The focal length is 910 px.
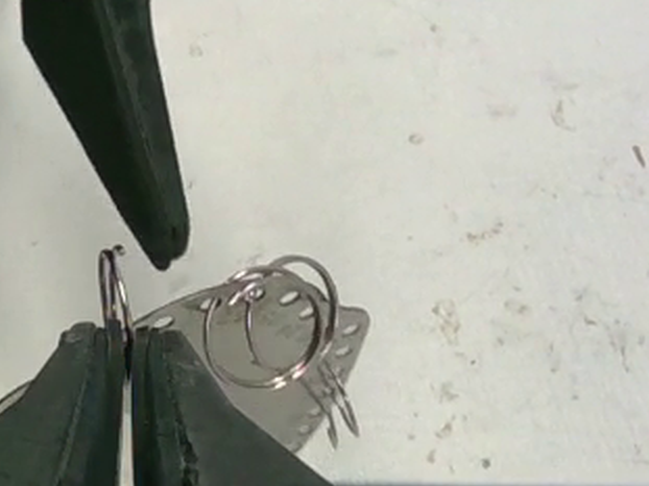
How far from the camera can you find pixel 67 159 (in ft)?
1.473

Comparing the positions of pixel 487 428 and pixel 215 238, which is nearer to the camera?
pixel 487 428

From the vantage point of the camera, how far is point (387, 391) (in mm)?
411

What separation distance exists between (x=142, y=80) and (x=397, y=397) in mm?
277

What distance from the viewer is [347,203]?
456mm

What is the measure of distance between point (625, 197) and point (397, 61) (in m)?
0.133

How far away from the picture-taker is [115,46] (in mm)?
155

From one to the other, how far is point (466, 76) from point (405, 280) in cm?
13.1

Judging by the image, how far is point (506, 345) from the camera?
0.429 m

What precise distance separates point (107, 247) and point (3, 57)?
13.8 centimetres

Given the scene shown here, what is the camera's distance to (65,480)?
8.3cm

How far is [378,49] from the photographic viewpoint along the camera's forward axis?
508 mm

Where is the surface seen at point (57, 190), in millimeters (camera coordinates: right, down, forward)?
(-134, -26, 439)

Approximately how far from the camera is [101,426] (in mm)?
106

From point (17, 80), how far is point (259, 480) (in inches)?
17.01

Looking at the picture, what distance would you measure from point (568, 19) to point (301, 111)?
16.2cm

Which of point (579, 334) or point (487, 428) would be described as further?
point (579, 334)

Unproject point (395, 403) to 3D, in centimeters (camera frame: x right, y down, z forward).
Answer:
(2.8, 7.0, 40.8)

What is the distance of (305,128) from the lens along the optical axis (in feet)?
1.560

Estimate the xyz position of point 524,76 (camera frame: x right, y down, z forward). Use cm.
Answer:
(10.2, -8.9, 50.9)
